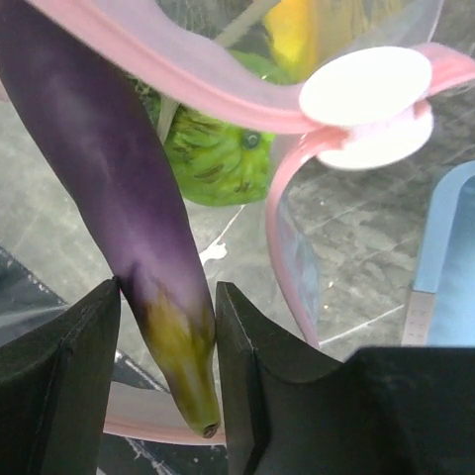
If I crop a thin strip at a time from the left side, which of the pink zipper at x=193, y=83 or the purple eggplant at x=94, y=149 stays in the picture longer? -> the pink zipper
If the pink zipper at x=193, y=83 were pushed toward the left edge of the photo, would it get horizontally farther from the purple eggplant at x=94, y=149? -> no
